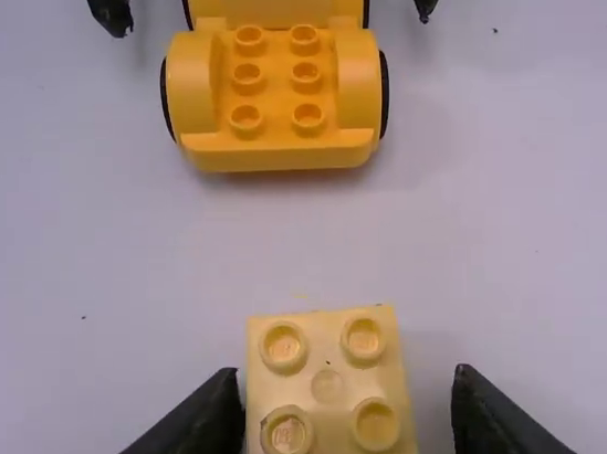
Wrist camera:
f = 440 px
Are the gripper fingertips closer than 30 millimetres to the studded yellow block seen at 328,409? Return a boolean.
True
